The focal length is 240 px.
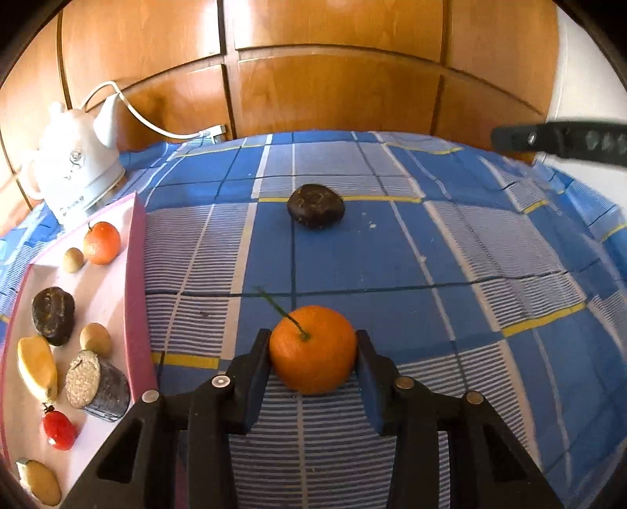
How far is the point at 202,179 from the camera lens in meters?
0.25

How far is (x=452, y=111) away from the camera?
0.34 m

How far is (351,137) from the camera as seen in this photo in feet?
1.07

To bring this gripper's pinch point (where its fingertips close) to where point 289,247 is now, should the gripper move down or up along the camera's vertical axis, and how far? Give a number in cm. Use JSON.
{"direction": "up", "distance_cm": 5.3}

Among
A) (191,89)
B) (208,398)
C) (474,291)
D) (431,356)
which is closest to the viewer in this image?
(208,398)

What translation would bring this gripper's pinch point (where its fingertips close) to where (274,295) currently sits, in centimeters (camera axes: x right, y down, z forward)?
(-2.3, -2.1, 1.8)

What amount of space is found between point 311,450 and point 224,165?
30.7 centimetres

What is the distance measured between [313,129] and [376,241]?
31.1 cm

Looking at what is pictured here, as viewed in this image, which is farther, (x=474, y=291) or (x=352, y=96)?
(x=352, y=96)

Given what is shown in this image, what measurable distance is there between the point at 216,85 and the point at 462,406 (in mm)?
480

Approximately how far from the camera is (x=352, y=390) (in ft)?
0.36

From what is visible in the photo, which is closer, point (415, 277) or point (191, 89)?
point (415, 277)

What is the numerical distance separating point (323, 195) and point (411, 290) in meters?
0.10

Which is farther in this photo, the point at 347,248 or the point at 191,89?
the point at 191,89

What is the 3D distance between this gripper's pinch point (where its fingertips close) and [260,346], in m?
0.04

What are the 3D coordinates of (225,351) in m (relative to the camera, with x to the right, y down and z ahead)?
(-0.047, 0.043, 0.121)

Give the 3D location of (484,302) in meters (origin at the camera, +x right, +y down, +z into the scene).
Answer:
(0.125, 0.022, 0.141)

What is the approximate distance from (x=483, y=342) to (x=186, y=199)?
0.29 m

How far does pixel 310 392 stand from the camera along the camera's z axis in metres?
0.10

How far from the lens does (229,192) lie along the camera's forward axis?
0.23 meters

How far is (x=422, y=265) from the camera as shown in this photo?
16.6cm

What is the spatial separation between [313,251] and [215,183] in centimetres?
15.5

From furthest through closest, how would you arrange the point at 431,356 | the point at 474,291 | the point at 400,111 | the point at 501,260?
the point at 400,111
the point at 501,260
the point at 474,291
the point at 431,356

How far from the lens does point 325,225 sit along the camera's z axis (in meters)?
0.19

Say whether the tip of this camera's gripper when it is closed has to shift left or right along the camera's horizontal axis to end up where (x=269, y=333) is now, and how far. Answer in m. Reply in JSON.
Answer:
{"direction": "left", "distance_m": 0.020}

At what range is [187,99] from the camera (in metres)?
0.30

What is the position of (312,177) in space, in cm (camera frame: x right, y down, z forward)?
(0.1, -10.3, 24.7)
